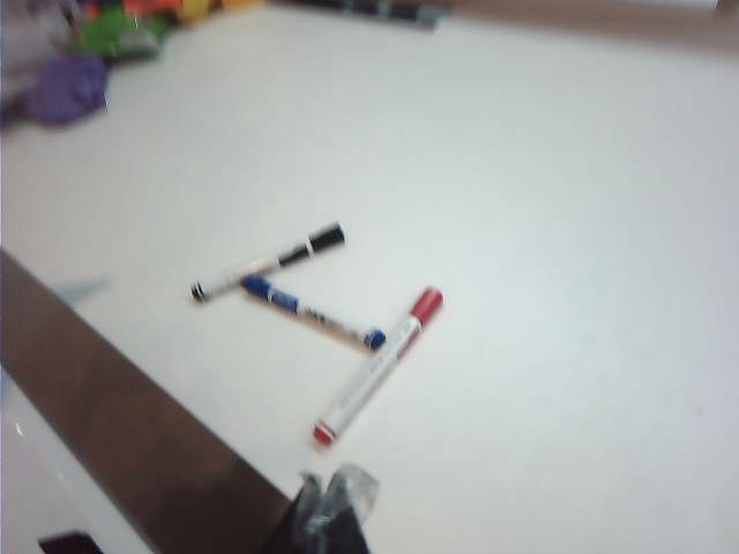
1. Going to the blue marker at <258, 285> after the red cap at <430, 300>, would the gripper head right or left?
left
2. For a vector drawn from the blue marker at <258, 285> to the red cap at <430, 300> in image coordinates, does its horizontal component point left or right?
right
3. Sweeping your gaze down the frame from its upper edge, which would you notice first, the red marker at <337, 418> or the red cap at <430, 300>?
the red cap
